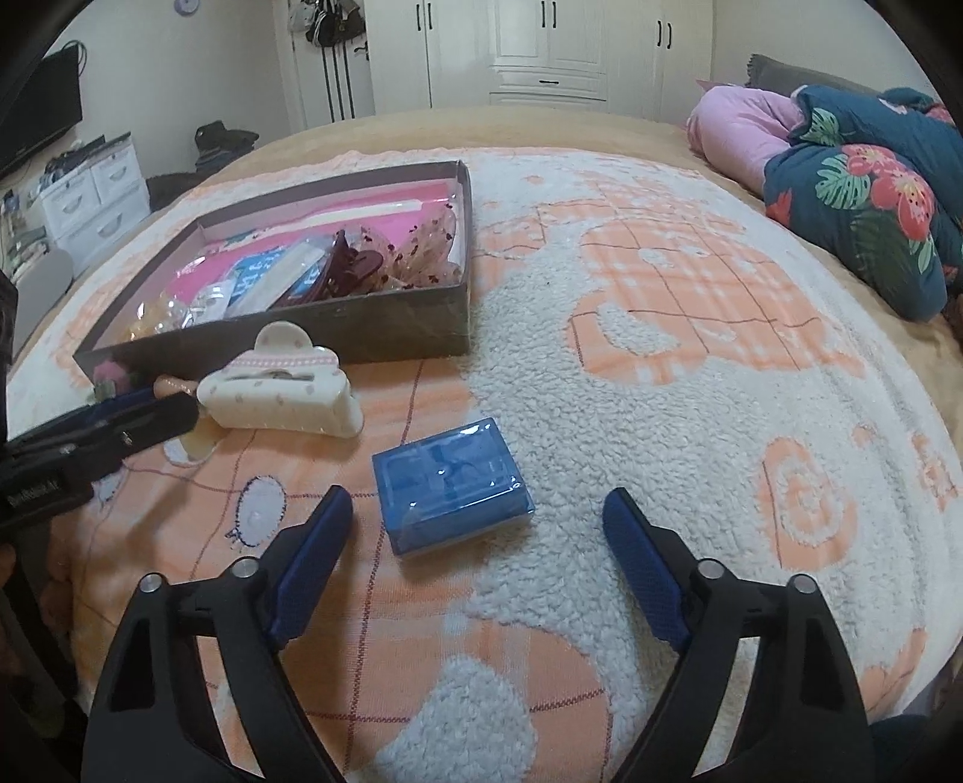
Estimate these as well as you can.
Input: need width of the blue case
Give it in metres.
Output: 0.04m
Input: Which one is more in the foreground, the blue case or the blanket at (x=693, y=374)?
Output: the blue case
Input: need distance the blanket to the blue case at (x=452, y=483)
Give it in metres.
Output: 0.13m
